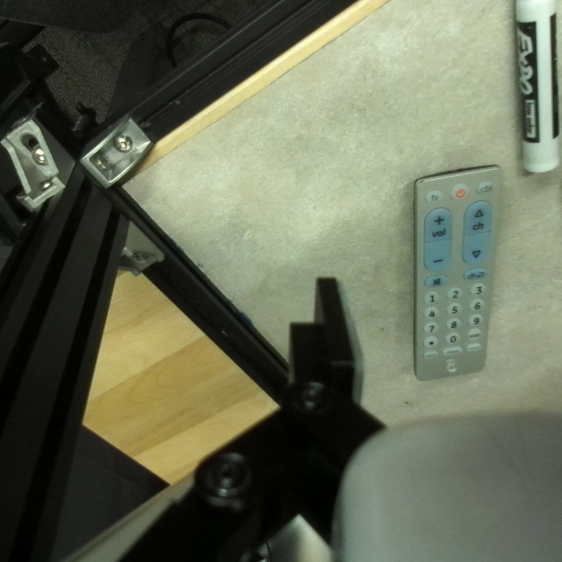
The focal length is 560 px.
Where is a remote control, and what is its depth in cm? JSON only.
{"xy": [456, 194], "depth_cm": 30.8}
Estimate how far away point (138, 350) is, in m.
0.381
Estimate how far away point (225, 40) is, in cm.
27.2
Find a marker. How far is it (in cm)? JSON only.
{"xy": [543, 34], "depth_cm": 26.2}
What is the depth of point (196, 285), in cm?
33.3
